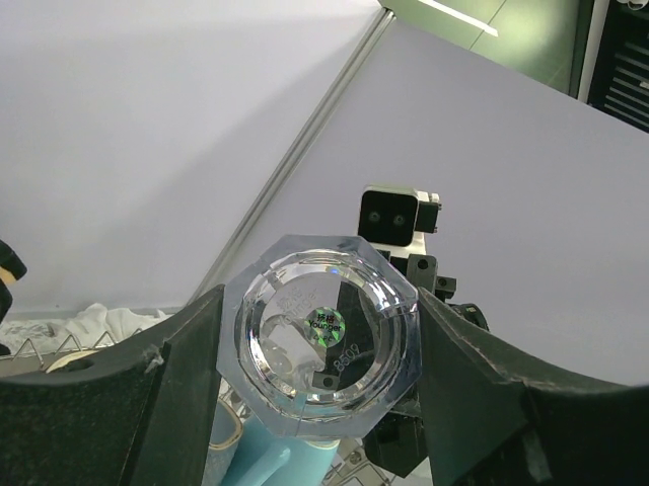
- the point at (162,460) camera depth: 6.1 centimeters.
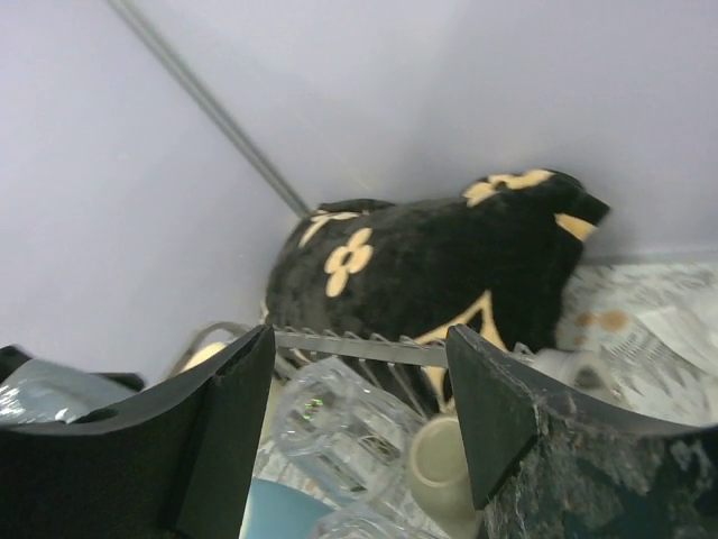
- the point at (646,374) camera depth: 58.0 centimeters.
